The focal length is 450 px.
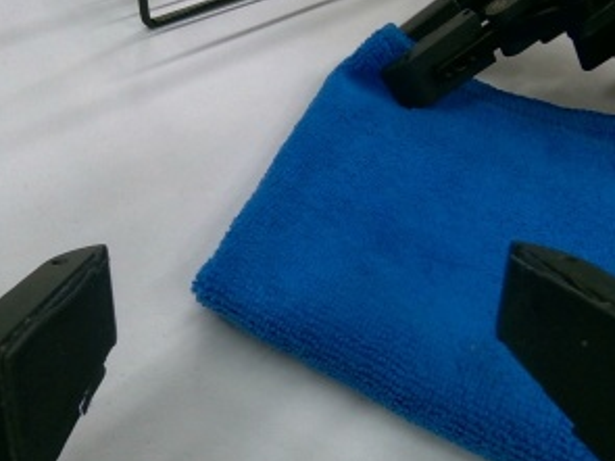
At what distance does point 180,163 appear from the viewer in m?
0.17

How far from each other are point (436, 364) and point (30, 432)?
90mm

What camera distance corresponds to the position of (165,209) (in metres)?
0.16

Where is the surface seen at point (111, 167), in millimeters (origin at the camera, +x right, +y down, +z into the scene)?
(-73, -23, 163)

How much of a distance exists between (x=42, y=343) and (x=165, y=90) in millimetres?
153

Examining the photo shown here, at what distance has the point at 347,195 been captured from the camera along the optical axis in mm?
161

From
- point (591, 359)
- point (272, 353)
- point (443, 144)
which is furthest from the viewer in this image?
point (443, 144)

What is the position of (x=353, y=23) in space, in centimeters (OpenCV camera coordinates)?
(2.4, -11.0, 24.6)

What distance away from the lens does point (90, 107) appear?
0.18 metres

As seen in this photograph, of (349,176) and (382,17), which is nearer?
(349,176)

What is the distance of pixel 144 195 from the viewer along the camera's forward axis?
15.9 cm

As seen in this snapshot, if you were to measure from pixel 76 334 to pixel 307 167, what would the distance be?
108mm

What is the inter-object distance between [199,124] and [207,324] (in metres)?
0.09

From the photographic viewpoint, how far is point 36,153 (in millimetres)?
159

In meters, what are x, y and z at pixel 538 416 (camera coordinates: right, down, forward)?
(0.053, 0.043, 0.110)

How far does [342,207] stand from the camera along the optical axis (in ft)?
0.51

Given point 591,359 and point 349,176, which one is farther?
point 349,176

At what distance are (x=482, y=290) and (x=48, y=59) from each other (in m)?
0.20

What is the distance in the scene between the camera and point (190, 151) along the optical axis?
6.87 inches

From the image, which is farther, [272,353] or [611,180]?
[611,180]

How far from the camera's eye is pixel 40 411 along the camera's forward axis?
0.198 feet

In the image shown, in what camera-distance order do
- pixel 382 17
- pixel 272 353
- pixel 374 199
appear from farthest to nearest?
1. pixel 382 17
2. pixel 374 199
3. pixel 272 353

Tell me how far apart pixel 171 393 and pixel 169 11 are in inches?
7.40
